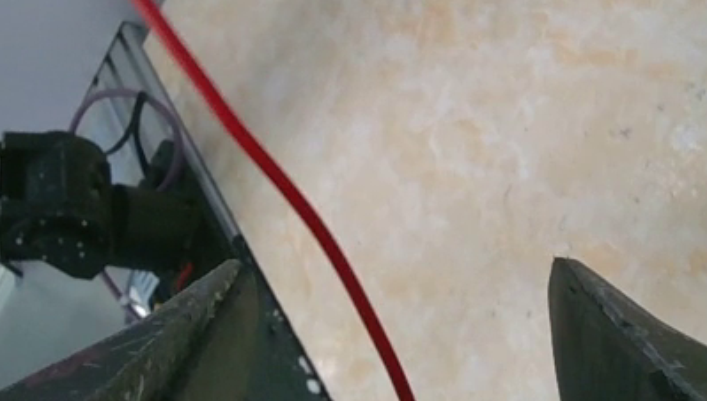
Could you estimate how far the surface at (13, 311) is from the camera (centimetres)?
88.5 cm
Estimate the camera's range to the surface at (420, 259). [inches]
17.0 in
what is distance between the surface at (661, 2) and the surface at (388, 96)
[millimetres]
185 mm
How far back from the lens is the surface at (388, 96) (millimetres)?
479 mm
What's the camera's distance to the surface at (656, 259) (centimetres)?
32.3 cm
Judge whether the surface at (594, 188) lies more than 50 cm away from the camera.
no
